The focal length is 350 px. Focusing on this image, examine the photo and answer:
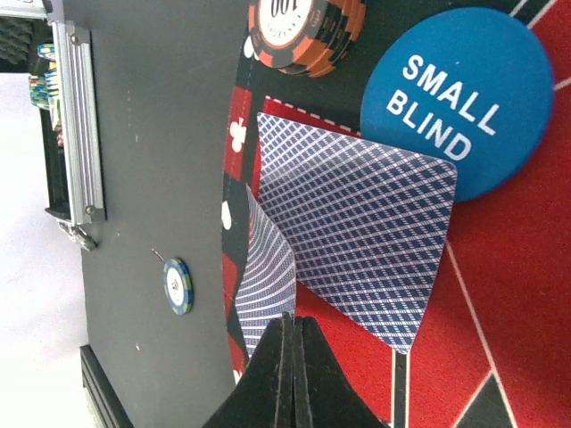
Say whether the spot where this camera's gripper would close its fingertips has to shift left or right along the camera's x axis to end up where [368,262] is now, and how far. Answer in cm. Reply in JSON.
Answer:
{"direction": "right", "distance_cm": 2.5}

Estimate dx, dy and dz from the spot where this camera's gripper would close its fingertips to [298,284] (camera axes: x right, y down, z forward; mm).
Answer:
(4, -4, 49)

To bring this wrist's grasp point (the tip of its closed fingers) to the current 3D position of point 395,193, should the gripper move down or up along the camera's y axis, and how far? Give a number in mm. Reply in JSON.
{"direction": "up", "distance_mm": 39}

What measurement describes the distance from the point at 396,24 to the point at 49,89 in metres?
0.401

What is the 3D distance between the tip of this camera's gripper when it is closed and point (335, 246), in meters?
0.039

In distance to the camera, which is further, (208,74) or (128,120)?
(128,120)

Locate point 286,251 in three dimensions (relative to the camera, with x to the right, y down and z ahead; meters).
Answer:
(0.002, 0.014, 0.134)

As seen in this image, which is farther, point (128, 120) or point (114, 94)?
point (114, 94)

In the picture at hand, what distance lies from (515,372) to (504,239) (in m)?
0.033

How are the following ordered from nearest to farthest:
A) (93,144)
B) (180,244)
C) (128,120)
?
(180,244) < (128,120) < (93,144)

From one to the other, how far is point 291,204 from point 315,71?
50 millimetres

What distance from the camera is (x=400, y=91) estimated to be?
0.097 meters

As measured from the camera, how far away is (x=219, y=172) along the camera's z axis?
7.36 inches

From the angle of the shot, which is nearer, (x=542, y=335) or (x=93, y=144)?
(x=542, y=335)

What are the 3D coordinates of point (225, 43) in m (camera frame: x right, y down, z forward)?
(-0.028, -0.085, 0.172)

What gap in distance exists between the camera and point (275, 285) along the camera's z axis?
0.140 metres

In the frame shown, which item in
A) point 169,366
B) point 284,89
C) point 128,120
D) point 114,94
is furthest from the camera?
point 114,94

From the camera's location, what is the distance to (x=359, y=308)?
118mm

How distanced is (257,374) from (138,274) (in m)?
0.281

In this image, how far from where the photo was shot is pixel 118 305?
1.249 feet

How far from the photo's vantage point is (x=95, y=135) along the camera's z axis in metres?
0.370

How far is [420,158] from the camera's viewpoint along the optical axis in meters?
0.092

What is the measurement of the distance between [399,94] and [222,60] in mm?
110

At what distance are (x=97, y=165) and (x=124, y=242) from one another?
3.87 inches

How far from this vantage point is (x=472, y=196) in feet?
0.280

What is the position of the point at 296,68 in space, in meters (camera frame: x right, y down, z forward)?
(0.005, -0.049, 0.115)

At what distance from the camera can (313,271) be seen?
0.134 m
